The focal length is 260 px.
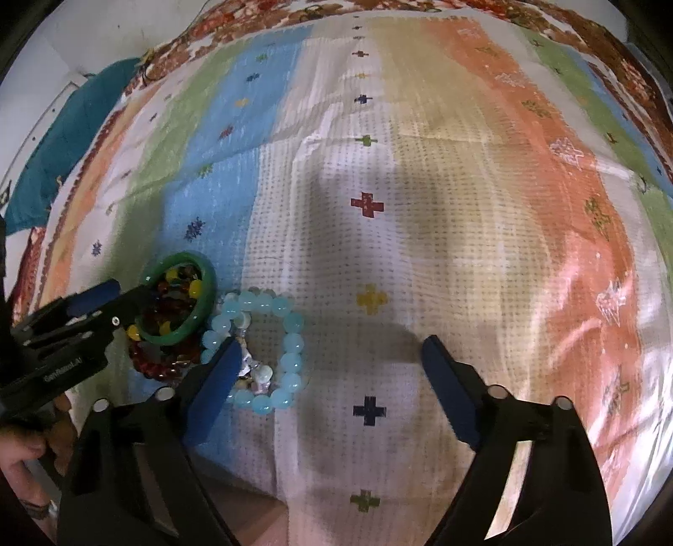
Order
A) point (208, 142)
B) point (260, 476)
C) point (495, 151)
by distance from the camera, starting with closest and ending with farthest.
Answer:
point (260, 476), point (495, 151), point (208, 142)

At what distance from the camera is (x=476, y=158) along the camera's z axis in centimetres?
15.0

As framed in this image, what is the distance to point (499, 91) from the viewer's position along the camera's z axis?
0.17 meters

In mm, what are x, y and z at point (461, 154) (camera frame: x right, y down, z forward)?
(88, -85, 153)

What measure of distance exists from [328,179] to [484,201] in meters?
0.10

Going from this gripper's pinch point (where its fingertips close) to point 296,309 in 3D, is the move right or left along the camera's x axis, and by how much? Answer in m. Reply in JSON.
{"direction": "left", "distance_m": 0.023}

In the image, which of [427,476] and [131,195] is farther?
[131,195]

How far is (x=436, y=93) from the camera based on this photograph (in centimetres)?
17.8

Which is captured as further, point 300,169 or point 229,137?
point 229,137

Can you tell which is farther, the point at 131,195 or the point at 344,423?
the point at 131,195

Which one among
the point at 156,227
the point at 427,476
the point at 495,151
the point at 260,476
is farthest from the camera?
the point at 156,227

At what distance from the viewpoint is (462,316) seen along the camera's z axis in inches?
4.91

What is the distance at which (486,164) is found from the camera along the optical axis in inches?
5.80

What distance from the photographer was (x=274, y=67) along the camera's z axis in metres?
0.25

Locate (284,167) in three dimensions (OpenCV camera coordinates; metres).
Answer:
(-0.038, -0.079, 0.178)

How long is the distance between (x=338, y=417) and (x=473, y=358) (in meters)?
0.08

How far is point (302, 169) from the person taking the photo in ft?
0.57

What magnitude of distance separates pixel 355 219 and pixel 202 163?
0.17 m

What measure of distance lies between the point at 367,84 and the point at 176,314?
256 millimetres

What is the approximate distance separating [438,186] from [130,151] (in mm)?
429

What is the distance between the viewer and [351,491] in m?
0.10

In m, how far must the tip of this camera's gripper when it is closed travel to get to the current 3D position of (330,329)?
0.01

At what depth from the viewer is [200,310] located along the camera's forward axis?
5.86 inches

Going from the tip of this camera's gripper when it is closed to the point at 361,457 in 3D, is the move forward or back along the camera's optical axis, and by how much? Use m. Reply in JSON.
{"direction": "back", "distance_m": 0.019}

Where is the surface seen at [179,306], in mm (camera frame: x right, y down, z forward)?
(-110, 23, 157)

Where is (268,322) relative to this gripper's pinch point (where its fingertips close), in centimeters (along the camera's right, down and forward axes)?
(-4.0, -0.9, 1.5)

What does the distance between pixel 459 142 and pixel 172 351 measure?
25.4 cm
